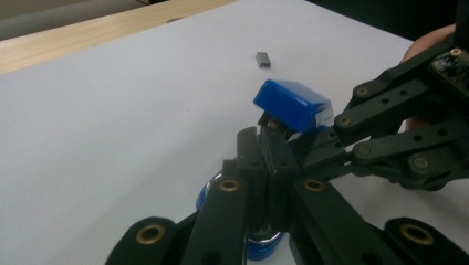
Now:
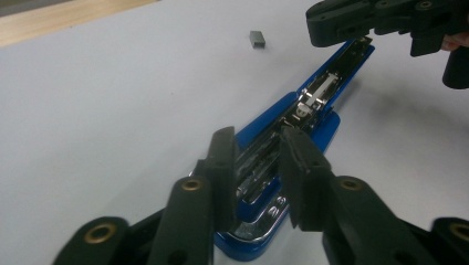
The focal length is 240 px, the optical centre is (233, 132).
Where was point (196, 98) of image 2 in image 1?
[208, 114]
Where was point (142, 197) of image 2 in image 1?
[162, 202]
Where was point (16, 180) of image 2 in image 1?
[53, 185]
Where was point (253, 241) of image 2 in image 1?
[261, 242]
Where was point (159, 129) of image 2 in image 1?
[176, 142]
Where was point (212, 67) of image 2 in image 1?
[222, 86]
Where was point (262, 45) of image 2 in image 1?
[268, 66]
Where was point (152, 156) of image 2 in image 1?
[170, 166]
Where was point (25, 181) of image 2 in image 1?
[61, 186]
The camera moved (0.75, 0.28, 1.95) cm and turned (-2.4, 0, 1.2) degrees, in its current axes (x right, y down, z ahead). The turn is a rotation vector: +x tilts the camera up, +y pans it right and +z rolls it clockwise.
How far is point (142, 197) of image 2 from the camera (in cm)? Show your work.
In image 1: (162, 202)
Lens distortion: small
With the camera's turn undone = (162, 202) rotated by (2.4, 0, -1.2) degrees = (164, 193)
Shift in x = 164 - 142 = 22 px
Pixels from centre = 164 - 233 = -69 px
Depth = (focal length * move right - pixels from centre * move ahead) / shift = (240 * 0.75 - (-69) * 1.95) / 22 = (180 - (-134.55)) / 22 = 314.55 / 22 = 14.3 cm
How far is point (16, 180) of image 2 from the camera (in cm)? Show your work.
In image 1: (53, 185)
Lens distortion: small
With the camera's turn undone = (53, 185) rotated by (2.4, 0, -1.2) degrees = (56, 178)
Shift in x = 56 - 16 = 40 px
Pixels from centre = 56 - 233 = -177 px
Depth = (focal length * move right - pixels from centre * move ahead) / shift = (240 * 0.75 - (-177) * 1.95) / 40 = (180 - (-345.15)) / 40 = 525.15 / 40 = 13.1 cm
